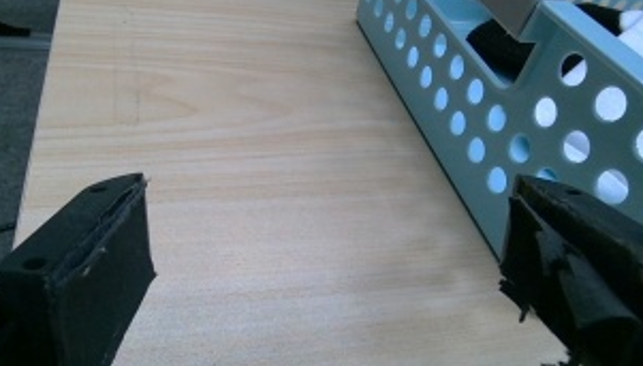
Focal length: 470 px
(1) What is the Euclidean distance between the point at (639, 142) and the point at (283, 75) in meters?
Solution: 0.148
(2) What is the Euclidean distance between the point at (609, 112) and the point at (530, 135) in meters?
Solution: 0.029
(3) What is the Euclidean distance between the point at (189, 24) and the point at (492, 311) in meters?
Solution: 0.193
